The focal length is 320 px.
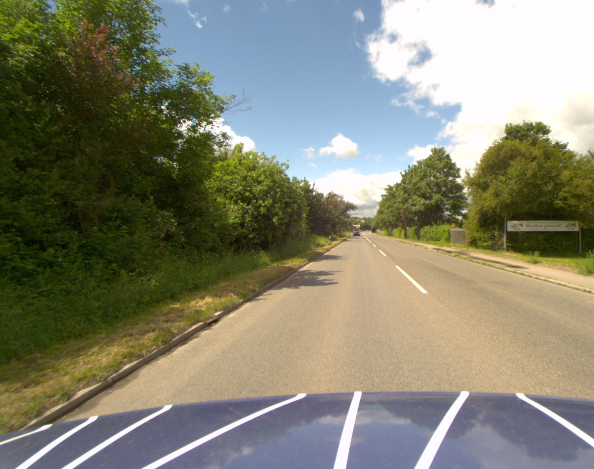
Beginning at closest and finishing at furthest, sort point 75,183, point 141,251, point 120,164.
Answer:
point 75,183 → point 120,164 → point 141,251

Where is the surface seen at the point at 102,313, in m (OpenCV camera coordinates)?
(-3.71, 1.57, 7.19)

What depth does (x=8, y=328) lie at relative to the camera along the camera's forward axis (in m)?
5.55

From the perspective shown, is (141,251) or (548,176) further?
(548,176)

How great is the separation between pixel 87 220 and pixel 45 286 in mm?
1703

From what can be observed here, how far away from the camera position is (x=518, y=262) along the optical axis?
545 inches

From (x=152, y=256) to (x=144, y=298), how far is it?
343cm

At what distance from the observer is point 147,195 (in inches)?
549

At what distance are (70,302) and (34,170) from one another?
123 inches

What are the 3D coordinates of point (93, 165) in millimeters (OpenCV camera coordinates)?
(-4682, -1656, 8701)

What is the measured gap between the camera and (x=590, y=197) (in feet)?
54.1

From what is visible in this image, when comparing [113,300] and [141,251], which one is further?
[141,251]

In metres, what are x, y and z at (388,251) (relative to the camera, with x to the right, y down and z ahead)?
(7.61, 1.38, 24.68)

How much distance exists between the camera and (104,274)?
352 inches

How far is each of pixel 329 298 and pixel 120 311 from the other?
436 cm

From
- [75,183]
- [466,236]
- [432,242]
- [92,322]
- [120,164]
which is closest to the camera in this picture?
[92,322]

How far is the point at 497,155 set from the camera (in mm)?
18533

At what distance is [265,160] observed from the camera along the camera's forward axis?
19776 mm

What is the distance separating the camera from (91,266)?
27.5 feet

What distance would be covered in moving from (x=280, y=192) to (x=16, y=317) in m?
12.7

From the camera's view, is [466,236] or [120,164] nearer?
[120,164]

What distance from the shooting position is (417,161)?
47.1 meters

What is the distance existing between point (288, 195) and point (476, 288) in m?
12.8
